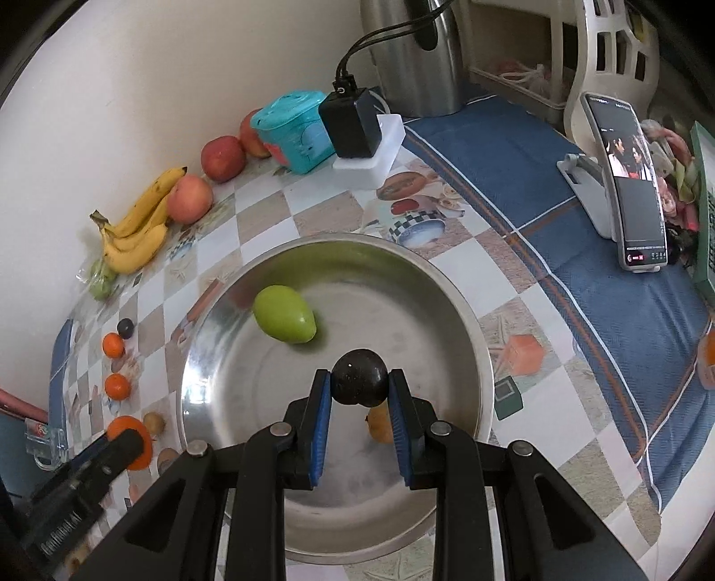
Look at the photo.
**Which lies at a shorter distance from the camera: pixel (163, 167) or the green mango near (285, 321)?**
It's the green mango near (285, 321).

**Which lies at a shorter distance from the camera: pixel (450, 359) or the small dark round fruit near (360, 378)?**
It's the small dark round fruit near (360, 378).

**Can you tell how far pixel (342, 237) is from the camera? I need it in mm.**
I'd estimate 203 millimetres.

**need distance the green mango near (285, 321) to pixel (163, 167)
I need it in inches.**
17.0 inches or so.

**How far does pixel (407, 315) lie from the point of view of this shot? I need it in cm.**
Roughly 19.3 centimetres.

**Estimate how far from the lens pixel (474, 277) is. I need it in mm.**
It's 194 millimetres away.

